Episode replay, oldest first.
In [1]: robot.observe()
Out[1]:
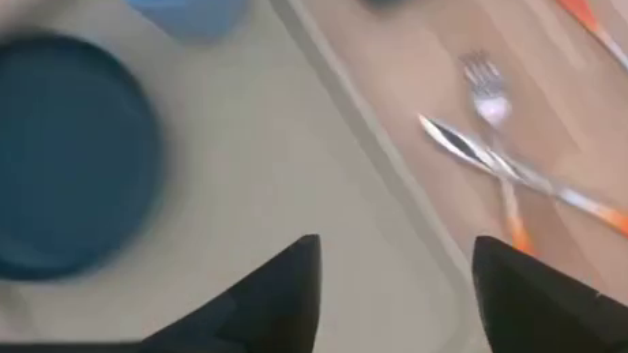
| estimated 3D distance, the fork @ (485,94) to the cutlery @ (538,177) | 3 inches. |
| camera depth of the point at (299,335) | 3 inches. |
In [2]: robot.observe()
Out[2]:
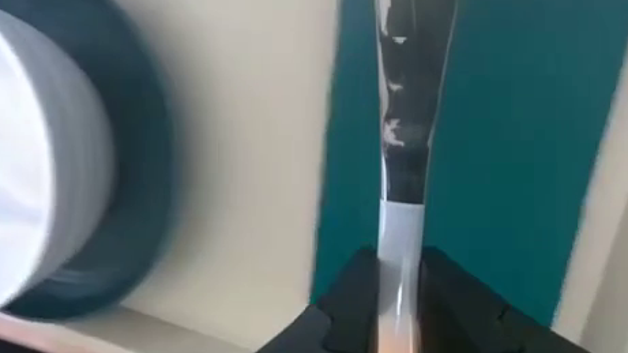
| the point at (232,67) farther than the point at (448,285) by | 7 inches. |
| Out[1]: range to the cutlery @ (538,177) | 14 inches. |
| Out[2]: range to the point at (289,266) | 10 inches. |
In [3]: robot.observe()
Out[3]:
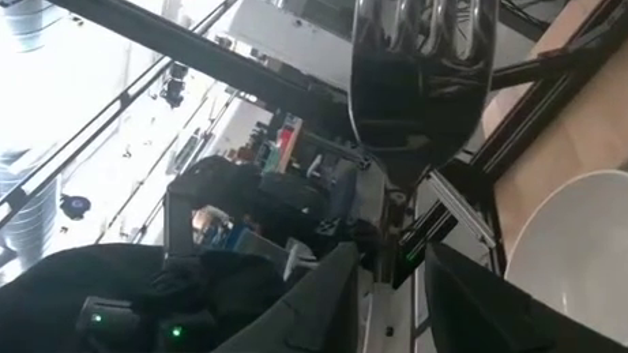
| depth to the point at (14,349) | 18 inches. |
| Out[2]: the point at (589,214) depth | 8 inches. |
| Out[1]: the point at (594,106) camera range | 14 inches. |
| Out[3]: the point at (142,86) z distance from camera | 154 inches. |
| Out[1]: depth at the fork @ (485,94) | 14 inches. |
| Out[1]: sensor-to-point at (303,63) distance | 15 inches. |
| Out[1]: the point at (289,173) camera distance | 15 inches. |
